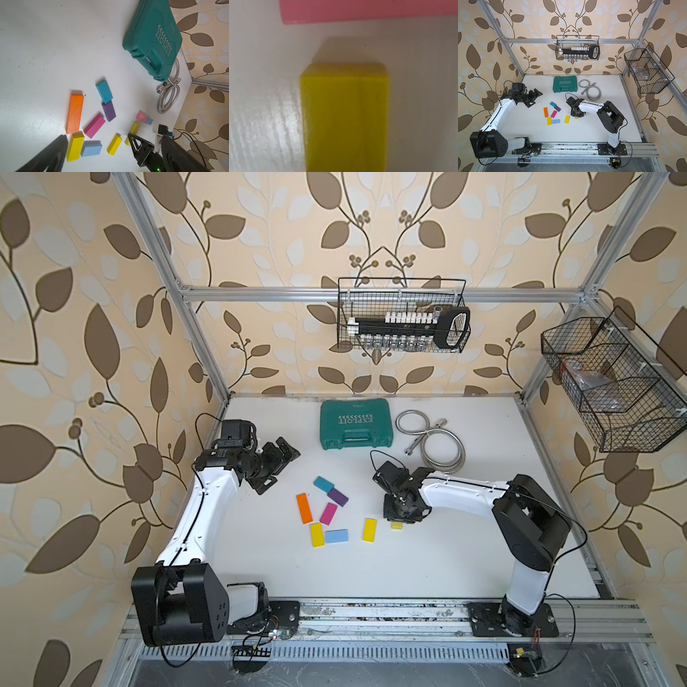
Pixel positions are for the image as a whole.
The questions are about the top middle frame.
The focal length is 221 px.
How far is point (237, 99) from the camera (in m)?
0.09
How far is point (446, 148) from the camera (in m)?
0.09
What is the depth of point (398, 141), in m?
0.09
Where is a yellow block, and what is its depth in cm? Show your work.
Pixel: (345, 122)
Edge pixels: (305, 166), (386, 166)
Apparent size = 386 - 305 = 81 px
Physical size ≈ 2.8 cm
Depth = focal length × physical size / apparent size = 221 × 2.8 / 81 = 7.6 cm
